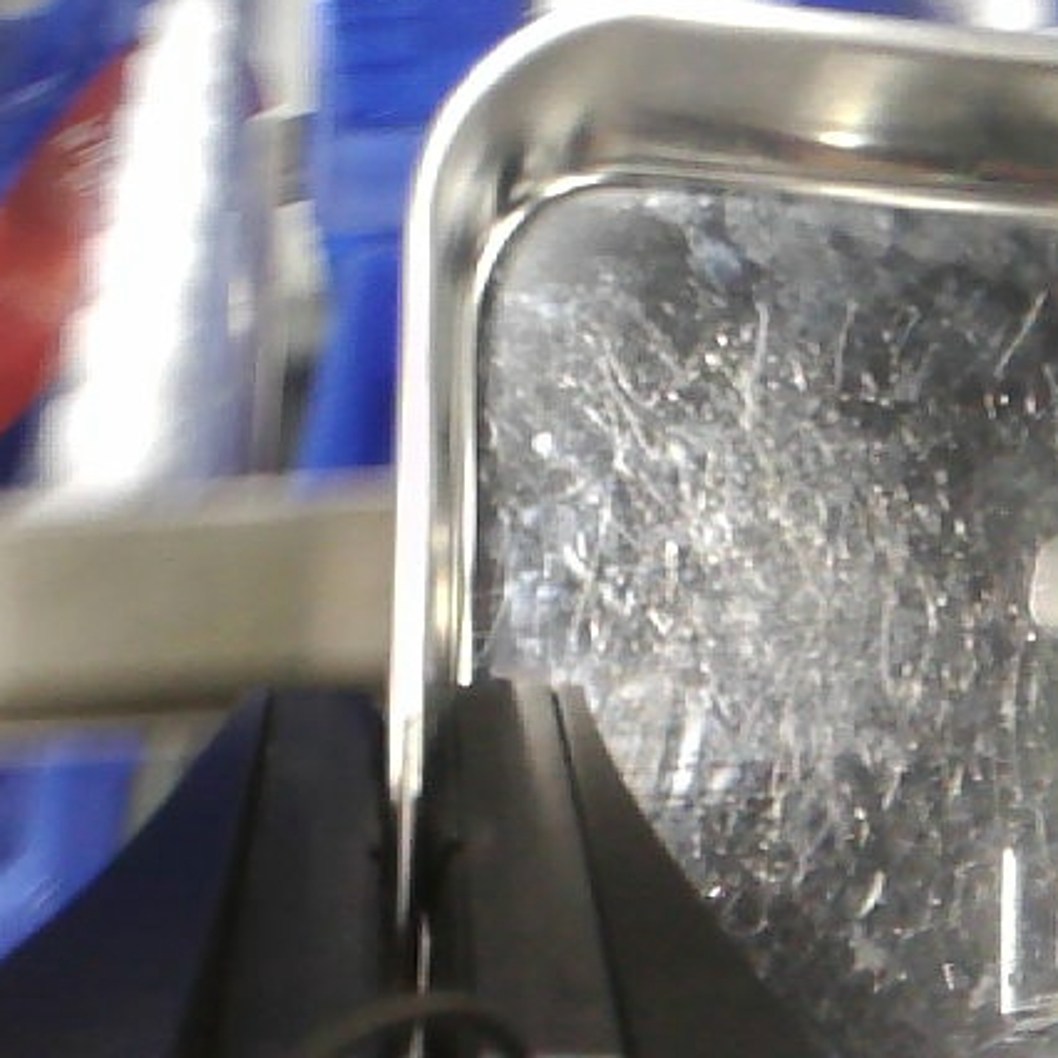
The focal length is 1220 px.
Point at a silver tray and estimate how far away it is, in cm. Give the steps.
Position in the image: (805, 393)
Edges: (802, 13), (802, 1009)
Span in pixels = 1009 − 13 = 996 px
Actual span ≈ 11.6 cm
Distance = focal length × actual span / span in pixels = 1220 × 11.6 / 996 = 14.2 cm
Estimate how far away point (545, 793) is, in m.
0.09
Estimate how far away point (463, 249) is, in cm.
15.0
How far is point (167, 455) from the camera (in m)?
0.30
